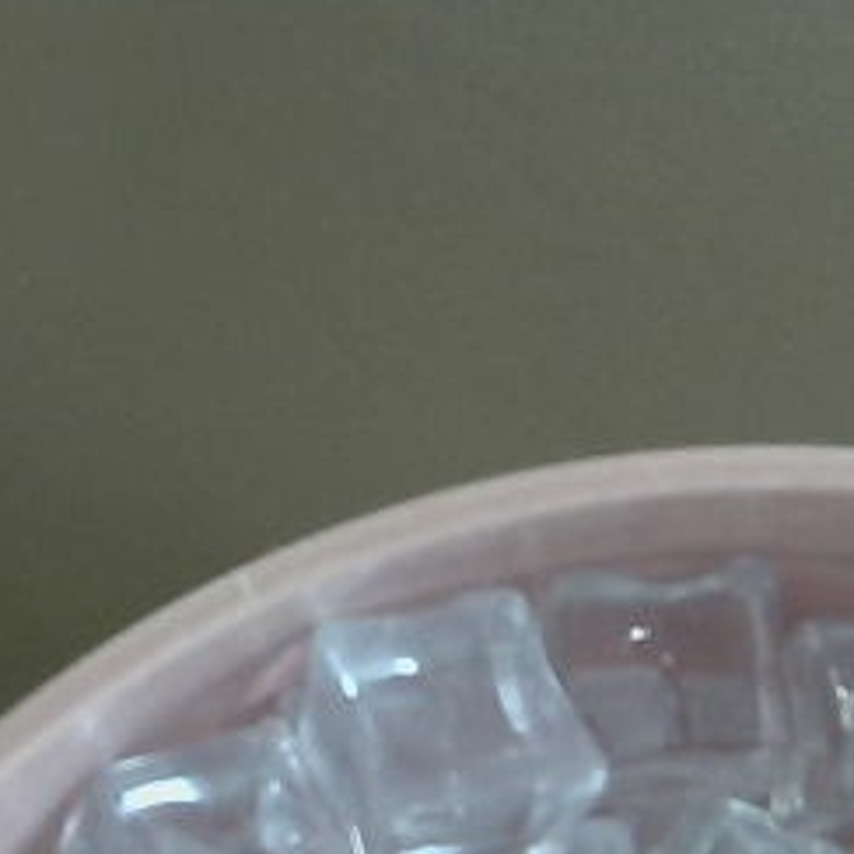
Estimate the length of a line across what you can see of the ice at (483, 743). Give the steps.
Physical span ≈ 2.8 cm
Opposite edges: (307, 779), (582, 723)
Apparent span = √((582 − 307)² + (779 − 723)²) = 281 px
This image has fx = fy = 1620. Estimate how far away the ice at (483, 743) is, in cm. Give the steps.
Distance = focal length × physical span ÷ apparent span = 1620 × 2.8 ÷ 281 = 16.1 cm
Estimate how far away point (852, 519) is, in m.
0.141
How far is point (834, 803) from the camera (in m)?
0.165
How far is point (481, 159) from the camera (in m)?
0.231
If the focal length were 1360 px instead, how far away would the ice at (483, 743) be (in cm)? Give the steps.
Distance = focal length × physical span ÷ apparent span = 1360 × 2.8 ÷ 281 = 13.6 cm
